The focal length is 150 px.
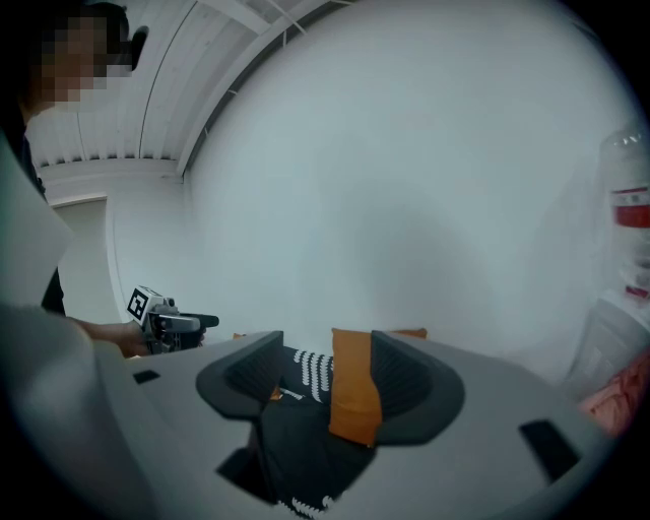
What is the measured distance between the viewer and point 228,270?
3.752ft

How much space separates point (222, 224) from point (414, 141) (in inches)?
51.89

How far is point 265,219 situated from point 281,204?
0.149 metres

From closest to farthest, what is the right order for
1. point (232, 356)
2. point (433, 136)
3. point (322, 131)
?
point (232, 356) → point (433, 136) → point (322, 131)

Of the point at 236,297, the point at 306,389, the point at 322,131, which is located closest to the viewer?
the point at 322,131

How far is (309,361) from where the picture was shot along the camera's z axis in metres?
0.769

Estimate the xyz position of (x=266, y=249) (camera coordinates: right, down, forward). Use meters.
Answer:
(-0.333, -0.050, 0.832)

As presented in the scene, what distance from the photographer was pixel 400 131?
0.401 metres

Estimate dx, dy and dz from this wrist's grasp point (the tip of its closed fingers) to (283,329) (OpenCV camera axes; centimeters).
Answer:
(-25.2, 39.0, 77.7)

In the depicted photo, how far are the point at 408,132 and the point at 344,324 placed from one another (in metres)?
0.784

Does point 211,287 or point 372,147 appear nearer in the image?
point 372,147

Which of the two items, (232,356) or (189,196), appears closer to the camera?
(232,356)

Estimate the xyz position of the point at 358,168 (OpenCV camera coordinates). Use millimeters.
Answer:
(118, -328, 506)

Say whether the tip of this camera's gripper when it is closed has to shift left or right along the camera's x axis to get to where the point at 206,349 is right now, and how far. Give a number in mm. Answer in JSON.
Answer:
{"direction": "left", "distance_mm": 46}

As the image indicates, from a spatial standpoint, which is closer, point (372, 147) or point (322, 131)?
point (372, 147)

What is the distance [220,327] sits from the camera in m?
1.554

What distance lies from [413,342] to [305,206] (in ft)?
2.165

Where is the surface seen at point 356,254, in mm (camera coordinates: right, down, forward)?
(119, -14, 572)

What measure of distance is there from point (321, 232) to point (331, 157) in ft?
1.003

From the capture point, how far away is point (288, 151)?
648 mm

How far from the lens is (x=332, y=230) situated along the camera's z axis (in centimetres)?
60.7

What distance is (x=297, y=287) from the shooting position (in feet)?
2.492

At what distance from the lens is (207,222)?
126.3 cm

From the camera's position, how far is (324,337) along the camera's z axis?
2.383 feet

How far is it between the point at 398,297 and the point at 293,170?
706mm

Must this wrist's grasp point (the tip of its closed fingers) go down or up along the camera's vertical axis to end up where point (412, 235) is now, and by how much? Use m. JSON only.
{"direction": "up", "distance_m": 0.128}

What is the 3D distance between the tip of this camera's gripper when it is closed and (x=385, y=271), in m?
0.474
